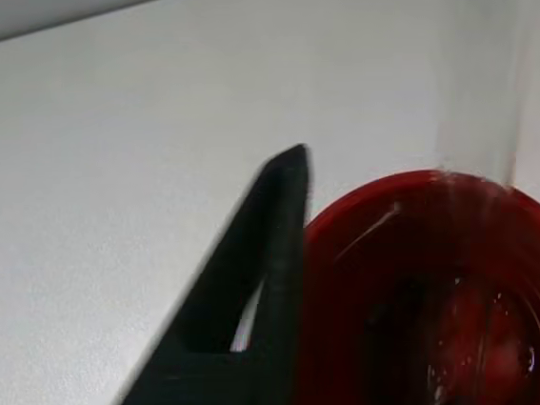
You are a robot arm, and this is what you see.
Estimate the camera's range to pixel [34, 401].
It's roughly 271 millimetres from the lens.
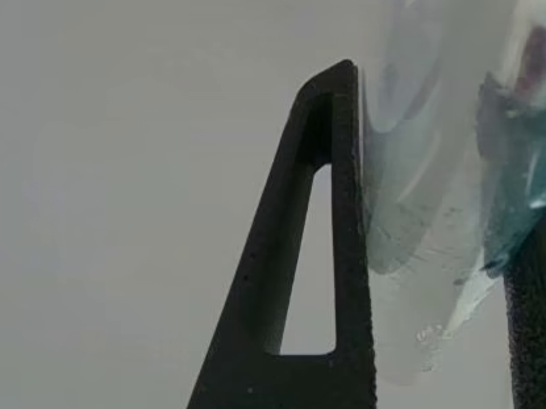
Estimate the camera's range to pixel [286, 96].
It's roughly 413 millimetres from the lens.
